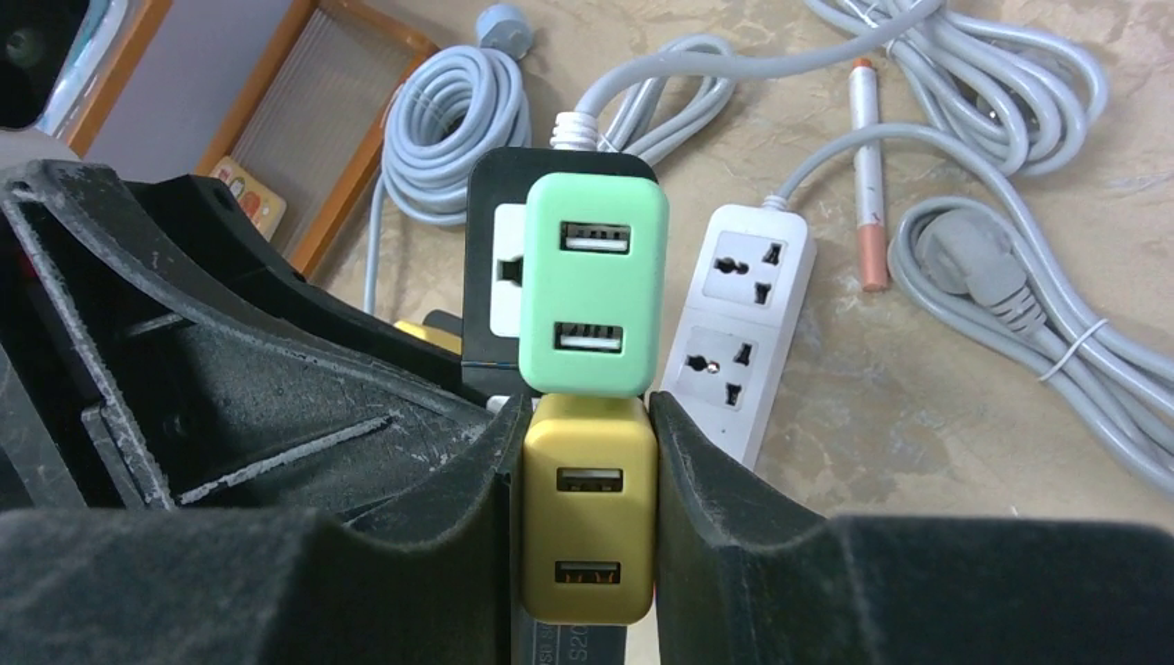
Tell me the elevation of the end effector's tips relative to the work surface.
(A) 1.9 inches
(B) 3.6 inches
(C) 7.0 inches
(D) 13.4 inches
(C) 7.0 inches
